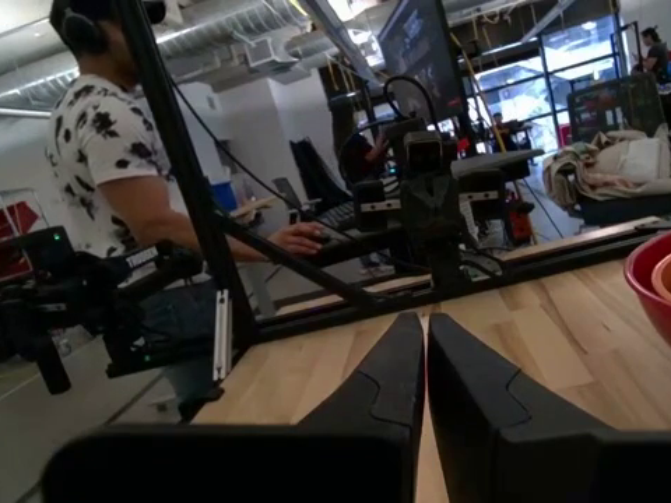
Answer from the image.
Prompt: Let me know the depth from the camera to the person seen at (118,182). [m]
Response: 0.964 m.

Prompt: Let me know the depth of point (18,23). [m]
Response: 3.322 m.

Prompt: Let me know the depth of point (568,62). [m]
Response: 4.415 m.

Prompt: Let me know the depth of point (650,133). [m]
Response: 2.058 m.

